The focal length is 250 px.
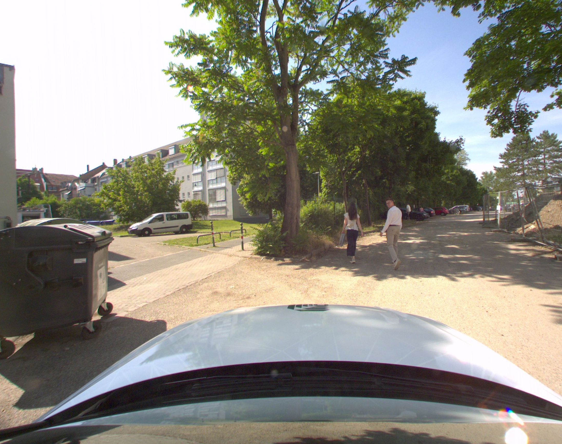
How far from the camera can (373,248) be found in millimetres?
8871

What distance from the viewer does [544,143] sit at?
46.1 metres

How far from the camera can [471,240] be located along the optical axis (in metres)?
9.45

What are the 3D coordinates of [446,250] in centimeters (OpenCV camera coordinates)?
(550, 93, 784)

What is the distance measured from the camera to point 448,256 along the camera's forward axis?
6.87 m

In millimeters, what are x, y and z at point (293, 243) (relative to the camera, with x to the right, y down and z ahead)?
(436, 687, 8252)

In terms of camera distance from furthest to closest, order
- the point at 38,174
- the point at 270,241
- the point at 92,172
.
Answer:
the point at 92,172 → the point at 38,174 → the point at 270,241

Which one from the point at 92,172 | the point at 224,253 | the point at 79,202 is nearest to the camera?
the point at 224,253

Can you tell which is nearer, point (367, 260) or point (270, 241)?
point (367, 260)

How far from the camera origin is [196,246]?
11.8 metres

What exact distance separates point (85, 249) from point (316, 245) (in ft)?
21.5

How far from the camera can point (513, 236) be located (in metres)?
9.60

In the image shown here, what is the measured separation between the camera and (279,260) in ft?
24.9

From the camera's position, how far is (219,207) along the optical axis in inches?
1623

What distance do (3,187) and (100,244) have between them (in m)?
14.6

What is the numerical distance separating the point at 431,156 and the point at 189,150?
16845 mm

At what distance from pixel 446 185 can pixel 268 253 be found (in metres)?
52.5

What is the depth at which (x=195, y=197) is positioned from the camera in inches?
1825

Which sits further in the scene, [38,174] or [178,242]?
[38,174]

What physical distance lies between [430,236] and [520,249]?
4164mm

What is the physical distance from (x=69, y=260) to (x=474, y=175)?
8227 cm

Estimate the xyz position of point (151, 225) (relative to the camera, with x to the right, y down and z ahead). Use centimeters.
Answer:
(-1039, 26, 2151)

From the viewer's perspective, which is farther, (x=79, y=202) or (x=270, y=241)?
(x=79, y=202)
